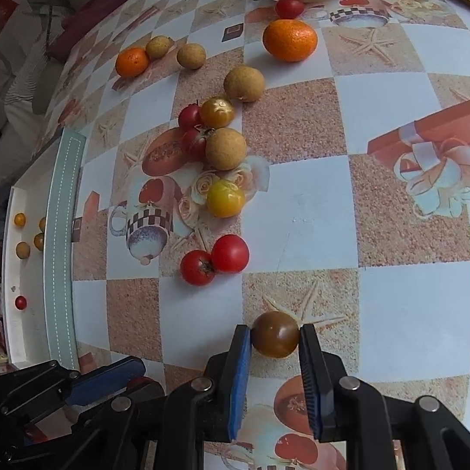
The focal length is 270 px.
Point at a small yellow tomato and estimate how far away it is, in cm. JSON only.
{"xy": [225, 196], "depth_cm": 14.1}
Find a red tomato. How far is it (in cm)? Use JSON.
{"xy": [230, 253], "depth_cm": 14.0}
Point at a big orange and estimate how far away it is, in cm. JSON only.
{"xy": [288, 40], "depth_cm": 12.7}
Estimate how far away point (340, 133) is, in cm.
14.0
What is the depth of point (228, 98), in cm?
16.7
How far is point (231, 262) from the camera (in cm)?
14.1
